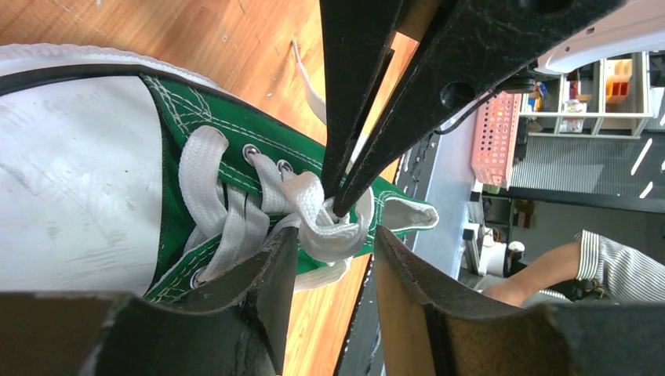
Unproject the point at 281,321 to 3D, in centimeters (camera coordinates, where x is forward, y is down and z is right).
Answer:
(10.1, 3.9, -1.7)

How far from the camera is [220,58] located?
165mm

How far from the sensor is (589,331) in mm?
32

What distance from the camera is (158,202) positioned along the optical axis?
3.94 inches

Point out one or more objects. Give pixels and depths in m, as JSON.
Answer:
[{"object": "white toe cap", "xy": [70, 180], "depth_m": 0.081}]

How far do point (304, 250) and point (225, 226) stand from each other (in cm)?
3.7

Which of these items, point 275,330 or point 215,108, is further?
point 215,108

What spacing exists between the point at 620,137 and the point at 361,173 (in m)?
5.268

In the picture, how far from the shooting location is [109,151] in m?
0.089

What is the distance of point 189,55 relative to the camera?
0.491ft

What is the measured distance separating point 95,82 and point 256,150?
57mm

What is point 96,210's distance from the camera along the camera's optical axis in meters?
0.086

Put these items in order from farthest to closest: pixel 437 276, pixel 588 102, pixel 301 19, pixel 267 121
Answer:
pixel 588 102 > pixel 301 19 > pixel 267 121 > pixel 437 276

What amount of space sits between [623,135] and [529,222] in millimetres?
1502

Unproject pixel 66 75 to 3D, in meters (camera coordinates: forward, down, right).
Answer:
(0.085, -0.029, -0.069)

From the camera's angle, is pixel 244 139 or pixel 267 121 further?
pixel 267 121

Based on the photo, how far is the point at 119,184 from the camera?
3.57 inches

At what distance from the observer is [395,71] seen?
35.7 centimetres
